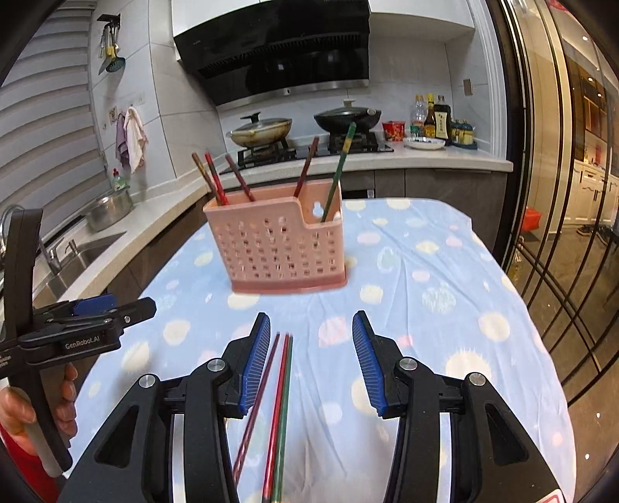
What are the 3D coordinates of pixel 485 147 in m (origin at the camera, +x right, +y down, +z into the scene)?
(0.845, -0.543, 0.838)

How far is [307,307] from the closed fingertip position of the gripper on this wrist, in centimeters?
19.9

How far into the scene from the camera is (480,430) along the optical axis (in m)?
0.042

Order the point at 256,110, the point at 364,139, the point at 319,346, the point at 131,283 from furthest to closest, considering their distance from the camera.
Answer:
the point at 256,110, the point at 364,139, the point at 131,283, the point at 319,346

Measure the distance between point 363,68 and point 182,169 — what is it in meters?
1.038

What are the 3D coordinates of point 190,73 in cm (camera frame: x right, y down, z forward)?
(-62.9, -97.5, 84.8)

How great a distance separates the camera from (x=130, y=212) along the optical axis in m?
0.820

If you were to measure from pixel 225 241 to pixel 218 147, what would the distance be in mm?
1213

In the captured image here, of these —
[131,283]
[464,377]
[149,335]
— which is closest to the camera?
[464,377]

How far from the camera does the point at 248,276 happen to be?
1.152 feet

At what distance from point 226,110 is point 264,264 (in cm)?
134.2

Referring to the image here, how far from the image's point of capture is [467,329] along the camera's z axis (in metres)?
0.246

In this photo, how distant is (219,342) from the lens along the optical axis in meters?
0.290

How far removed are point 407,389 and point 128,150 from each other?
118.8cm

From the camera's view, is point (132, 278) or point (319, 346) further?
point (132, 278)

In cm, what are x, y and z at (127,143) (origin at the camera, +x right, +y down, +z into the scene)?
(-80.4, -51.0, 72.7)

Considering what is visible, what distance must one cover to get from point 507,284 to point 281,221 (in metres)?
0.362

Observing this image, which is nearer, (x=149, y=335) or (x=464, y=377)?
(x=464, y=377)

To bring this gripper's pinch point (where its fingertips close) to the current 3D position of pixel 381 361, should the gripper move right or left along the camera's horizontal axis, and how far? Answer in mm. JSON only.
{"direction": "right", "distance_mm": 25}

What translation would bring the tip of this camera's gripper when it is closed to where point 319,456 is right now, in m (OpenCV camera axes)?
(0.006, 0.140, 0.032)

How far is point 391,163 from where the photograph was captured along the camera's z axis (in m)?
0.788

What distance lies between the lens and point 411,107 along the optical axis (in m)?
1.104

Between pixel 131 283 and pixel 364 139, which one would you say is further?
pixel 364 139

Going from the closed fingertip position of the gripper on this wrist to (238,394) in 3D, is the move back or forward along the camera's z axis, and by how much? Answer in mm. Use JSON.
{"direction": "back", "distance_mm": 63}

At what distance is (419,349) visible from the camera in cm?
24.1

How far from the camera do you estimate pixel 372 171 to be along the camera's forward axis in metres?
0.822

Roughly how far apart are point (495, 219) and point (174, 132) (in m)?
1.515
